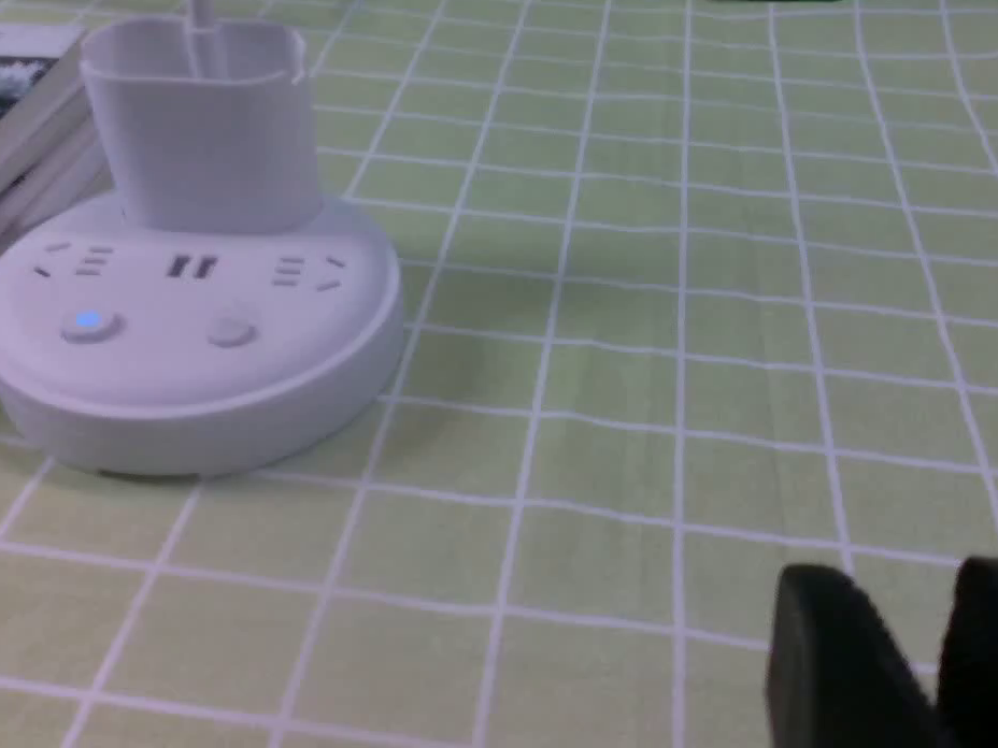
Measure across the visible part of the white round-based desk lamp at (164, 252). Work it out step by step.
Real span ≈ 13.5 cm
Opposite edges: (82, 64), (258, 466)
Span in the image = √((258 − 82)² + (466 − 64)²) = 439 px
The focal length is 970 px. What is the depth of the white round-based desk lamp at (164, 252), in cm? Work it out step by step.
Distance from the camera = focal length × real span / span in the image = 970 × 13.5 / 439 = 29.8 cm
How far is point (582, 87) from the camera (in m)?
0.49
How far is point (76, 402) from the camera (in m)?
0.28
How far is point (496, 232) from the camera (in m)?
0.40
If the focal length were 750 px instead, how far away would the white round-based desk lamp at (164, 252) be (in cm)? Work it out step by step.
Distance from the camera = focal length × real span / span in the image = 750 × 13.5 / 439 = 23.1 cm
